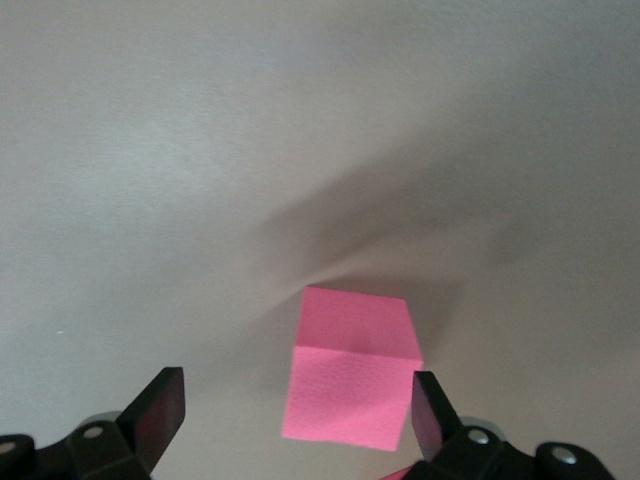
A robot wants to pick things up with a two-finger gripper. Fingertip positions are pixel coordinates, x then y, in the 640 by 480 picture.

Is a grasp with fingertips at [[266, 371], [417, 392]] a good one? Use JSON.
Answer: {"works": true}

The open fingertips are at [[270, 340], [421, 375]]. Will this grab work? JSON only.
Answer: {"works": true}

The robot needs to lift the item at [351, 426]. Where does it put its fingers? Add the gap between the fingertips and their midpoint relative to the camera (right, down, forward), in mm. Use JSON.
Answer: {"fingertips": [[273, 351], [418, 372]], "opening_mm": 83, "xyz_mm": [13, 66, 218]}

